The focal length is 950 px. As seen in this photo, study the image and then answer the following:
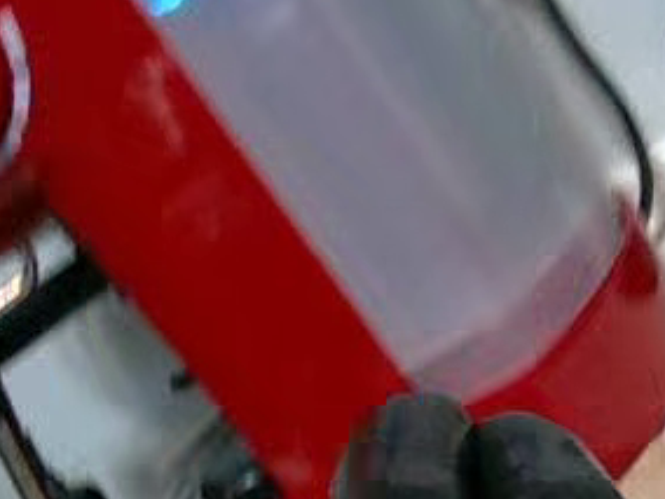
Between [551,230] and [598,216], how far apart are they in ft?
0.104

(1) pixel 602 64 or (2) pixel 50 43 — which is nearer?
(2) pixel 50 43

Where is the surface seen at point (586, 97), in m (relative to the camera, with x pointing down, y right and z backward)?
(-0.072, 0.122, -0.456)

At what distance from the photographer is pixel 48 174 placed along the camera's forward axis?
0.987 ft

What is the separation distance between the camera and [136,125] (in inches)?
11.30

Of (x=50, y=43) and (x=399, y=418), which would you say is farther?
(x=50, y=43)

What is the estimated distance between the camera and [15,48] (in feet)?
0.942

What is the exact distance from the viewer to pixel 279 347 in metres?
0.302

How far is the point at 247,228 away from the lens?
11.43 inches

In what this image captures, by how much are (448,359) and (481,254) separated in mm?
34

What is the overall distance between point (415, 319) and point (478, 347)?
0.022 m

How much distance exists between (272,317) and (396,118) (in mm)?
73

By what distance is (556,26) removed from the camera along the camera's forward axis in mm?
448

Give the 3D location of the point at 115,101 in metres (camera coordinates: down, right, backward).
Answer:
(-0.042, -0.063, -0.286)

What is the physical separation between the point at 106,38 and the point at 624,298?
0.604ft

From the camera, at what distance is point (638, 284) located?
329mm

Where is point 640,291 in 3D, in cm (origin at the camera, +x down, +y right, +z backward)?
(1.5, 10.8, -32.6)

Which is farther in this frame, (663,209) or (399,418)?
(663,209)

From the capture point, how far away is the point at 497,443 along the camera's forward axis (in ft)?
0.273

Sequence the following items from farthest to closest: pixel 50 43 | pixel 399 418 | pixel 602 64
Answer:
pixel 602 64
pixel 50 43
pixel 399 418

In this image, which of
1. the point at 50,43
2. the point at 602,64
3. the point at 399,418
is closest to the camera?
the point at 399,418

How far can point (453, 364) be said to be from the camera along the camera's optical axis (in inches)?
11.46

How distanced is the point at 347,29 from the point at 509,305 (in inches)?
3.73
